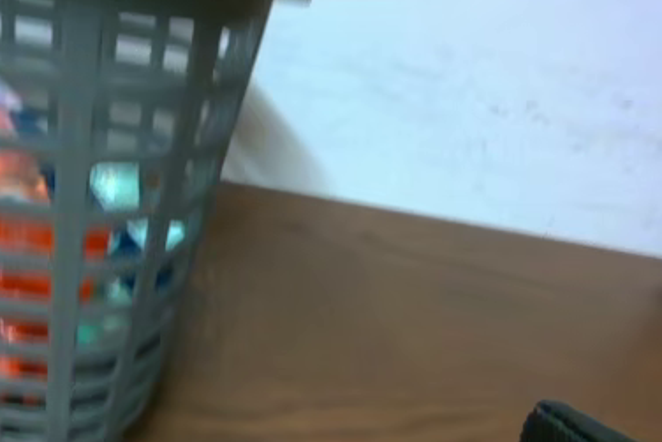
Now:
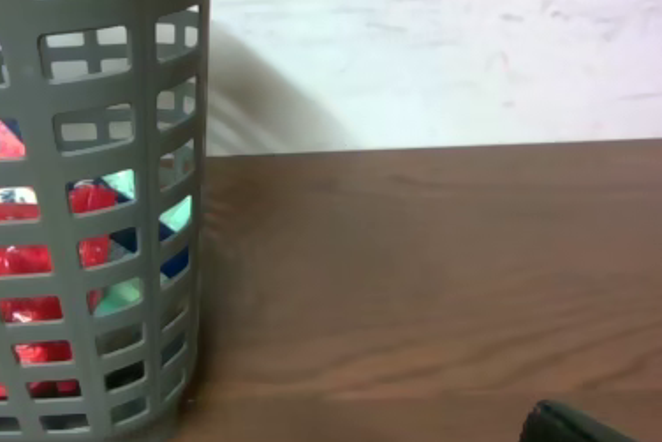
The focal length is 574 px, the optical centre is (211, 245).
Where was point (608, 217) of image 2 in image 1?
[545, 315]
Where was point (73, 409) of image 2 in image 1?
[33, 422]
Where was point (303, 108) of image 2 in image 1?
[292, 150]
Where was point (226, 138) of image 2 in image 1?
hidden
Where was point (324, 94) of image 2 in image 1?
[314, 141]
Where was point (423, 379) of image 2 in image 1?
[355, 441]
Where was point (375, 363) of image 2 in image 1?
[315, 417]
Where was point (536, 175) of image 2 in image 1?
[489, 259]
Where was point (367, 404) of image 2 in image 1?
out of view
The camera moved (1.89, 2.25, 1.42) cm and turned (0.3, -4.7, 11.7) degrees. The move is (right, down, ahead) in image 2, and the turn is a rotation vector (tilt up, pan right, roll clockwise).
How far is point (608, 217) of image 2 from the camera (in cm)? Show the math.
Same point in image 1: (545, 315)
Lens distortion: small
Corrected for the turn = (545, 315) rotated by (-0.3, 4.7, -11.7) degrees = (619, 244)
Parallax in y = 244 - 217 = 27 px
Pixels from centre = 244 - 245 = -1 px
Depth = (focal length * move down - pixels from centre * move ahead) / parallax = (574 * 2.25 - (-1) * 1.42) / 27 = (1291.5 - (-1.42)) / 27 = 1292.92 / 27 = 47.9 cm
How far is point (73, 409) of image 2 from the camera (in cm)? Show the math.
Same point in image 1: (33, 422)
Lens distortion: small
Corrected for the turn = (33, 422) rotated by (-0.3, 4.7, -11.7) degrees = (122, 449)
Parallax in x = 122 - 73 = 49 px
Pixels from centre = 122 - 211 = -89 px
Depth = (focal length * move right - pixels from centre * move ahead) / parallax = (574 * 1.89 - (-89) * 1.42) / 49 = (1084.86 - (-126.38)) / 49 = 1211.24 / 49 = 24.7 cm
